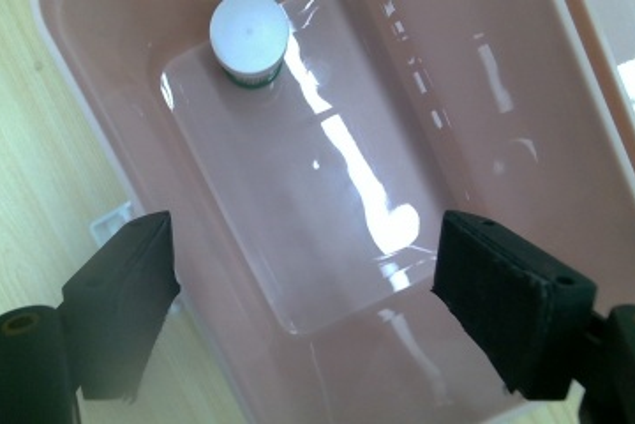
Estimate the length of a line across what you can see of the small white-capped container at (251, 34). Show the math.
True size ≈ 3.8 cm
Edge pixels: (210, 43), (286, 43)
Size in the image = 286 - 210 = 76 px
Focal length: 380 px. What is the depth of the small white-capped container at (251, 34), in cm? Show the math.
Depth = focal length × true size / size in the image = 380 × 3.8 / 76 = 19.0 cm
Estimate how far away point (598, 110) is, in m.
0.14
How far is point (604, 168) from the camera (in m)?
0.14
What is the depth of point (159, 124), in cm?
21.7
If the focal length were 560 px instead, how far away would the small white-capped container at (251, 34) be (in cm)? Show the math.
Depth = focal length × true size / size in the image = 560 × 3.8 / 76 = 28.0 cm
